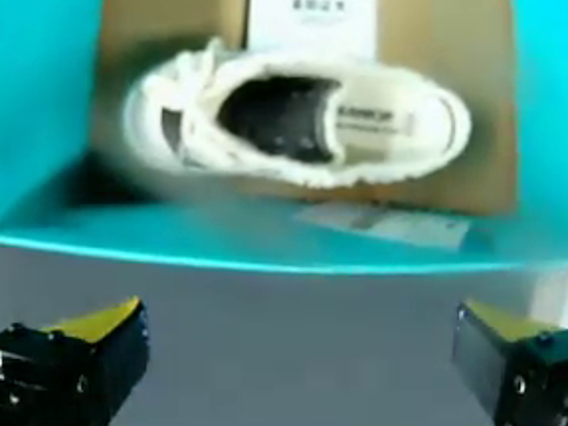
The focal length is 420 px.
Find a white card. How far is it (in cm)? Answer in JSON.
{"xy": [319, 14], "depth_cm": 34.6}
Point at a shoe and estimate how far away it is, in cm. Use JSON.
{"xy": [289, 117], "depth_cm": 27.8}
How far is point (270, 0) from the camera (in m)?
0.34
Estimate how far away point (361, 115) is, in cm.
31.4
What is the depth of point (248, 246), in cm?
21.7
